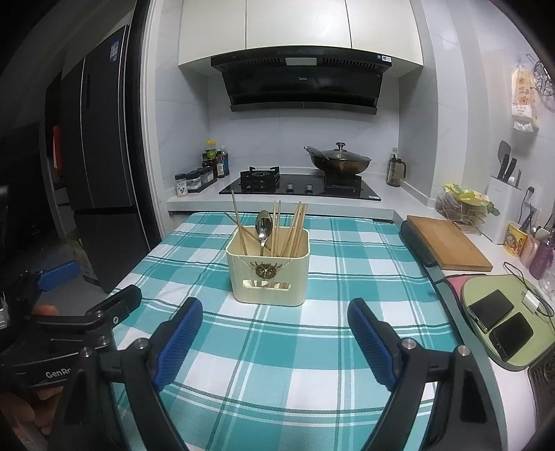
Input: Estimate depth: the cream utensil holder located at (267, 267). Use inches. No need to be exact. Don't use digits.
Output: fifteen inches
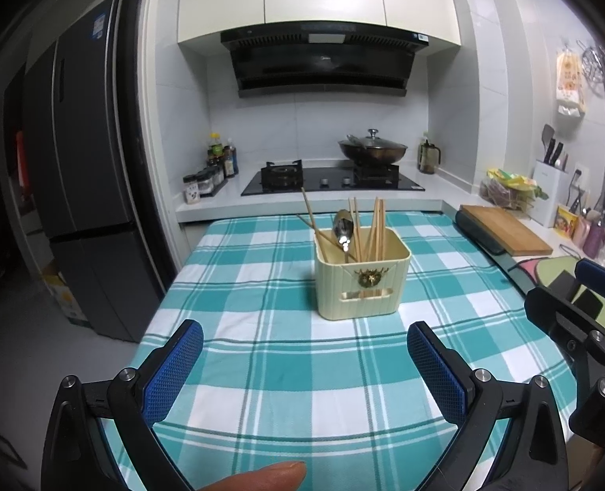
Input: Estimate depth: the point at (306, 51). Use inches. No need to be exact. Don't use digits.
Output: thirty-four inches
